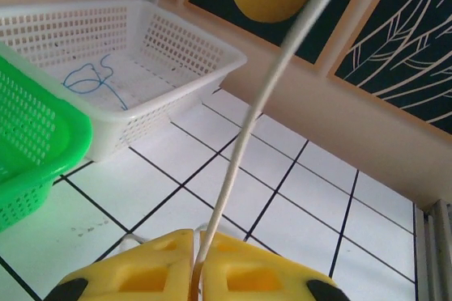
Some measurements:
the green basket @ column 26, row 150 ahead of fingertips along the approach axis:
23 cm
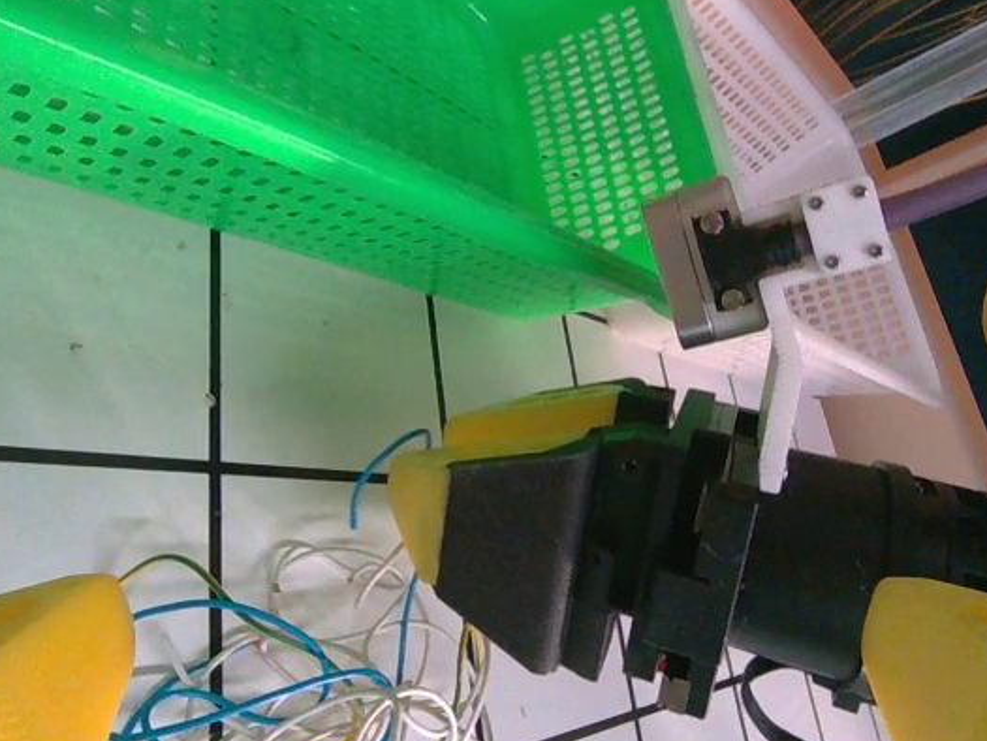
the green basket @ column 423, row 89 ahead of fingertips along the approach axis:
31 cm
